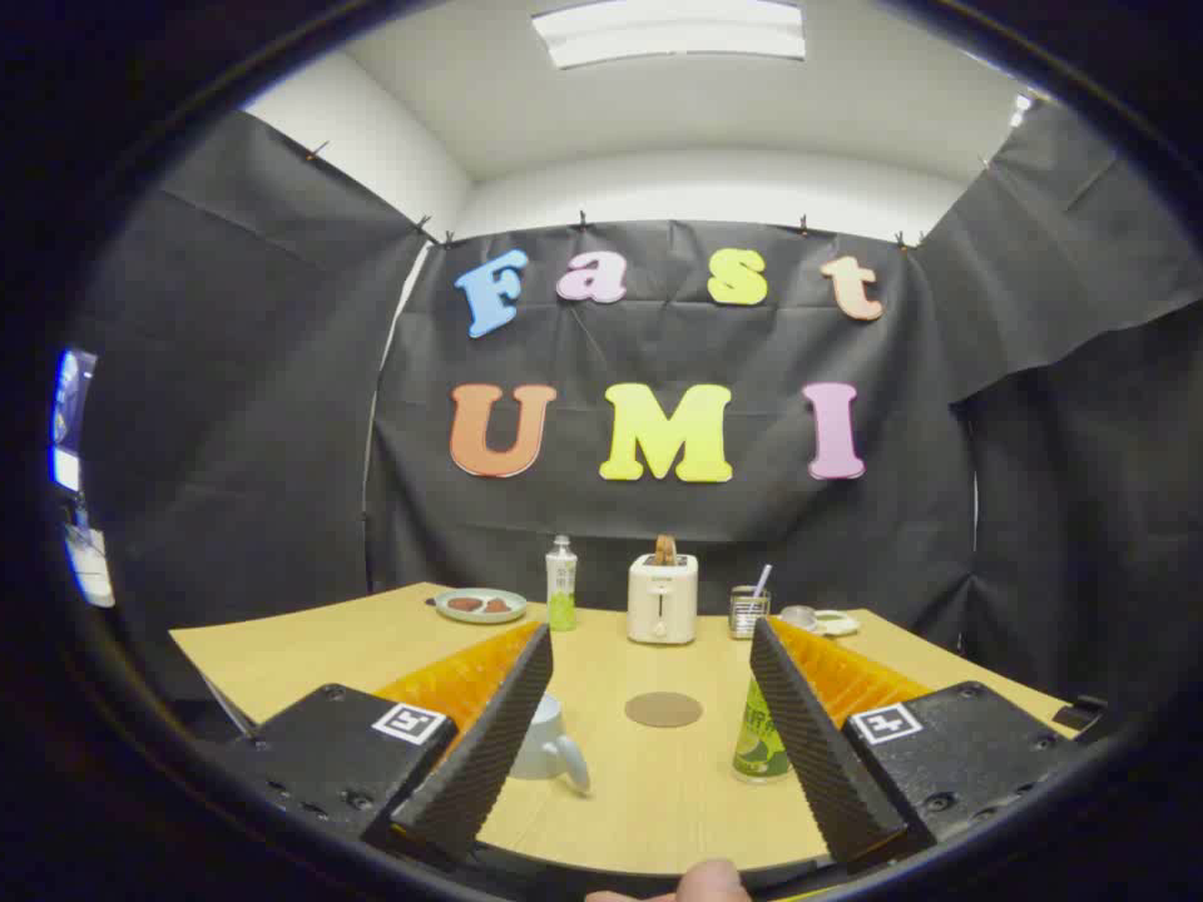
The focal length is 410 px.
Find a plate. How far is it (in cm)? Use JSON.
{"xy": [480, 605], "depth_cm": 75.6}
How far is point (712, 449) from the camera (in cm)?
103.1
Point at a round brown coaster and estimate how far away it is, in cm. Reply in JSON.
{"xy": [663, 710], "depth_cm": 40.6}
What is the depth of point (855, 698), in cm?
7.9
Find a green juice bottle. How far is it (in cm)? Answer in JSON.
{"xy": [761, 746], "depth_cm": 23.7}
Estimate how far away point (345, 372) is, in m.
0.93
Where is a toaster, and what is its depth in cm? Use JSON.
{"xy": [663, 599], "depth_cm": 67.4}
